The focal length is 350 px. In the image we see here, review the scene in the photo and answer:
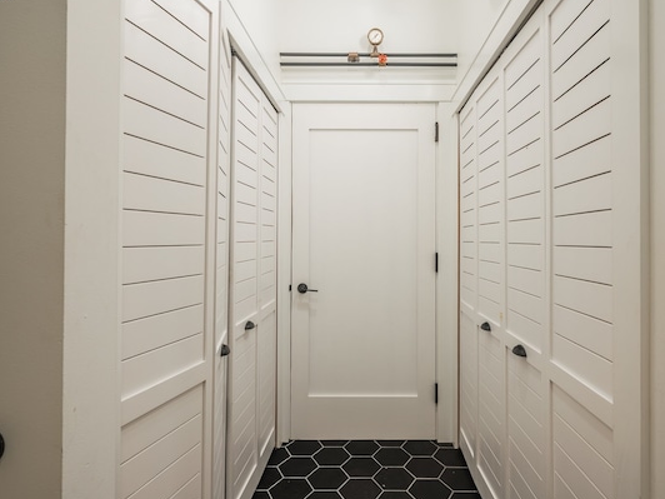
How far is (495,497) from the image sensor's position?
1438 millimetres

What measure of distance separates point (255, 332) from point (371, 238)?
0.89m

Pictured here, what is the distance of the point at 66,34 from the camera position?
71 cm

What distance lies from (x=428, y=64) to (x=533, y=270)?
1.55 metres

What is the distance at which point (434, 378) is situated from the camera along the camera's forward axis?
83.7 inches

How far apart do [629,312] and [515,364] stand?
2.26 ft

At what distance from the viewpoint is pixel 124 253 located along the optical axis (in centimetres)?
84

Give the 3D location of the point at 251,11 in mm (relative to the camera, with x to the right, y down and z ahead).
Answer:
(-353, -1062, 1581)

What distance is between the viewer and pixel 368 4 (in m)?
2.17

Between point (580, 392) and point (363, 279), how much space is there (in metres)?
1.41

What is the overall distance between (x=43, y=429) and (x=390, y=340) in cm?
173

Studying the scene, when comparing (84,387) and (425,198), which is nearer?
(84,387)

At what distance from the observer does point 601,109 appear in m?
0.76

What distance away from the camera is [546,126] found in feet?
3.31

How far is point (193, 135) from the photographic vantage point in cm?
107

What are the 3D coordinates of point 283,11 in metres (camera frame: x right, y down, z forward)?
(-0.30, -1.49, 2.20)

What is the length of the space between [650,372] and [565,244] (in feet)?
1.29

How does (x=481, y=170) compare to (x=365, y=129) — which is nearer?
(x=481, y=170)

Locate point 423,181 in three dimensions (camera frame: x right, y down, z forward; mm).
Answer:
(575, -423, 2132)

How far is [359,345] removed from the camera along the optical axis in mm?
2173

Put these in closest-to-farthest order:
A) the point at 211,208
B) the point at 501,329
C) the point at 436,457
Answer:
1. the point at 211,208
2. the point at 501,329
3. the point at 436,457

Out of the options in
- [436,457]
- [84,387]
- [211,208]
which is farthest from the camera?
[436,457]

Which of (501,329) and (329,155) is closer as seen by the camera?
(501,329)
